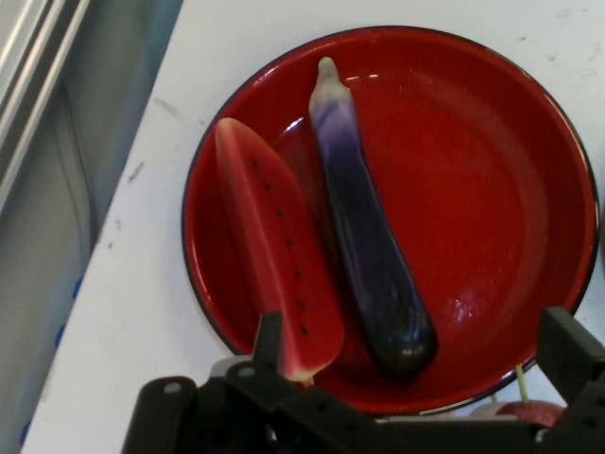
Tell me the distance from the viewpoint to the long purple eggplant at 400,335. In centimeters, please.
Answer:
31.3 centimeters
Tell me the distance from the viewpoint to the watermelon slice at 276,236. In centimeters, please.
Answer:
31.0 centimeters
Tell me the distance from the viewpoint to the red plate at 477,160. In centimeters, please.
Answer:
37.8 centimeters
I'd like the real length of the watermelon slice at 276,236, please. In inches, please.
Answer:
5.9 inches
